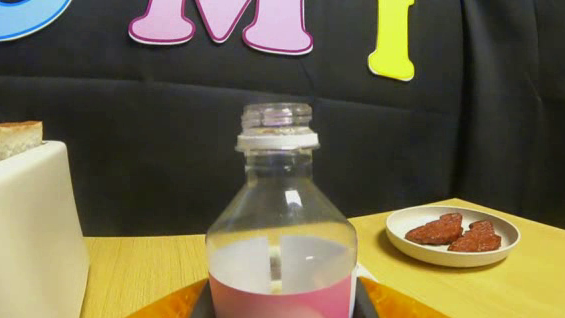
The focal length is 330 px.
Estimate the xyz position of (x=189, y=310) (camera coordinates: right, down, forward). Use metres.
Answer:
(-0.037, 0.069, 0.114)

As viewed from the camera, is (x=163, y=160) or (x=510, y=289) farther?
(x=163, y=160)

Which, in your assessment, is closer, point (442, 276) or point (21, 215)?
point (21, 215)

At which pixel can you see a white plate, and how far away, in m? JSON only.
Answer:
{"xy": [452, 236], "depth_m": 0.414}

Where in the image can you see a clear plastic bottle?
(282, 296)

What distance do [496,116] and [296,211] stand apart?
1.004 m

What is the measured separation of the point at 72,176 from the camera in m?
0.417

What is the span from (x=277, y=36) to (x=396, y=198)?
0.526m

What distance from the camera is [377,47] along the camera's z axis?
27.12 inches

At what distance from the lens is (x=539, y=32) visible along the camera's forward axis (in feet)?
2.269

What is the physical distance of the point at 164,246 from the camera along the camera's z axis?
15.46 inches

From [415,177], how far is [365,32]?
443mm

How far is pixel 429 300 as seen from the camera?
11.06 inches

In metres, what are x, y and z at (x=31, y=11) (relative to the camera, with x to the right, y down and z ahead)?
(-0.390, -0.254, 0.340)

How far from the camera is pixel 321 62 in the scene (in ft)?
2.016

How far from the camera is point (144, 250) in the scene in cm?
37.1

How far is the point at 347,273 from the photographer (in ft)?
0.368

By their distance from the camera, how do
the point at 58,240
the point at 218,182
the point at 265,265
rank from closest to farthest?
the point at 265,265 → the point at 58,240 → the point at 218,182

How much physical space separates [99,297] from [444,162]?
918mm
